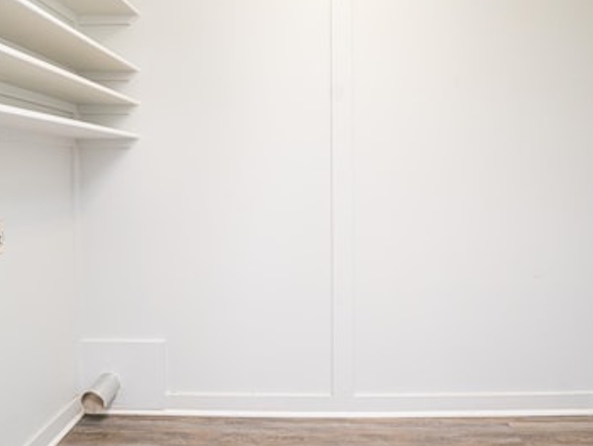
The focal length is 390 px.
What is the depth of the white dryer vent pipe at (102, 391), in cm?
168.2
